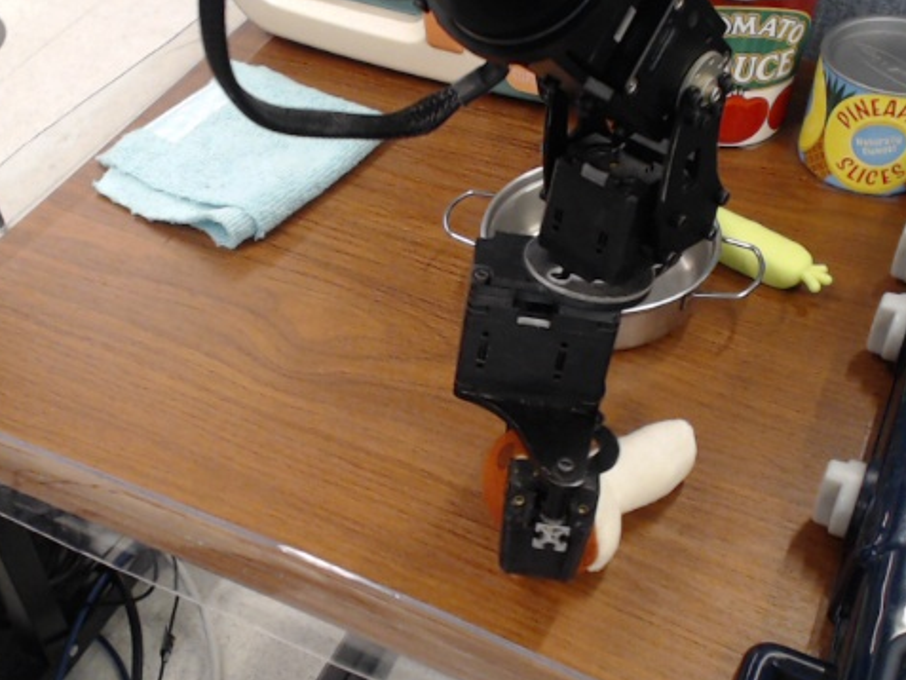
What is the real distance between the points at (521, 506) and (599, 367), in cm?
4.9
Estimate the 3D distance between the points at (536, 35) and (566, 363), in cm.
13.6
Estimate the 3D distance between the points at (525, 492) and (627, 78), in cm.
13.6
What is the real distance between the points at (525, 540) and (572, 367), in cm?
6.4
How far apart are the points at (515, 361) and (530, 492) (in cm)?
4.1
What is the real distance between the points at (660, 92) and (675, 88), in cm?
0.7
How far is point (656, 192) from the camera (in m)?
0.33
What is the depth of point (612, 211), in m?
0.33
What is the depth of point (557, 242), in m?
0.34
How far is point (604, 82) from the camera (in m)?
0.27
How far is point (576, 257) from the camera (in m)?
0.34
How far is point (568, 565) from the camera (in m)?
0.38
